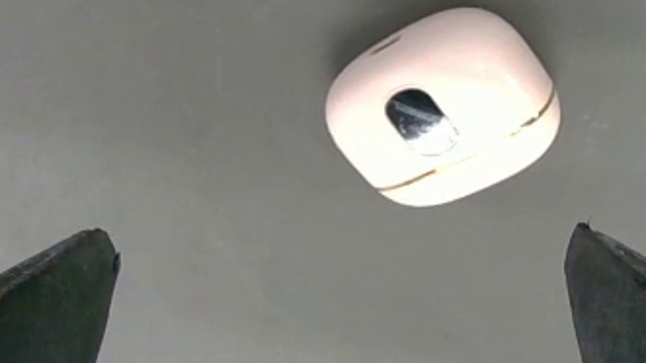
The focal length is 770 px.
Q: Are my finger tips less than 0.02 meters off from the cream charging case seen at (444, 112)?
A: No.
